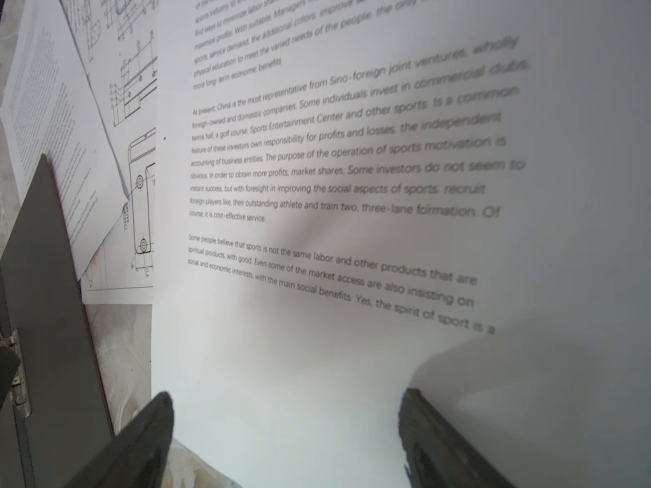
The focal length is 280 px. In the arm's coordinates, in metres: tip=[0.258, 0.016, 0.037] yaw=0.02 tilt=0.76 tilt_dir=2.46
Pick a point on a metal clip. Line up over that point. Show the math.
Metal clip: at (19, 392)
Spot straight below the gripper: (321, 376)
Error right in the picture ≈ -0.415 m
Error up in the picture ≈ -0.122 m
Picture right, in the arm's axes = (cos(yaw), sin(yaw)) = (cos(0.02), sin(0.02)) = (1.000, 0.020)
Picture up, in the arm's axes = (-sin(yaw), cos(yaw)) = (-0.020, 1.000)
Move = error right × picture right + error up × picture up = -0.415 × (1.000, 0.020) + (-0.122) × (-0.020, 1.000) = (-0.413, -0.130) m
New position = tip + move = (0.258, 0.016) + (-0.413, -0.130) = (-0.155, -0.114) m
Distance to move = √((-0.413)² + (-0.130)²) = 0.433 m
Lined up before the move (within 0.02 m)? 0.433 ≥ 0.02, so no
